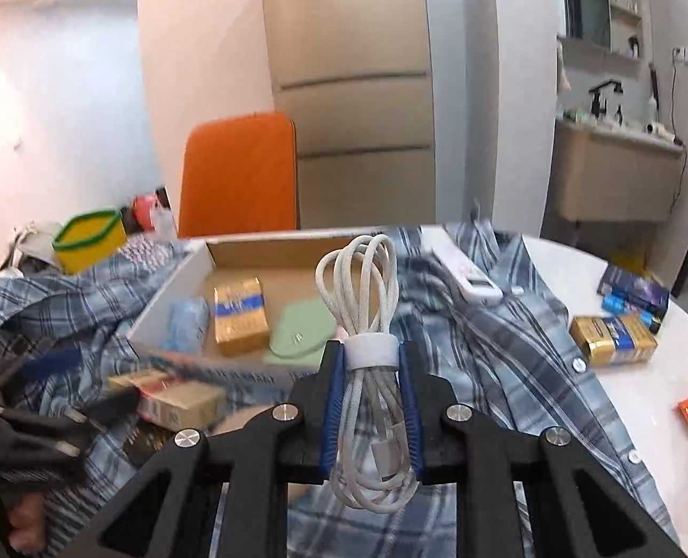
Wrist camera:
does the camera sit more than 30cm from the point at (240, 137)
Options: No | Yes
Yes
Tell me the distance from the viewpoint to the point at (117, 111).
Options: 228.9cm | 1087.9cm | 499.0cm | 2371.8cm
228.9cm
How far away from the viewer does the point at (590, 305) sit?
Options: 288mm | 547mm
288mm
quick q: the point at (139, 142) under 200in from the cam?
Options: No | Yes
Yes
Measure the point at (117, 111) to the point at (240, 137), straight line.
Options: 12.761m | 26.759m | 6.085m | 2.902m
2.902m
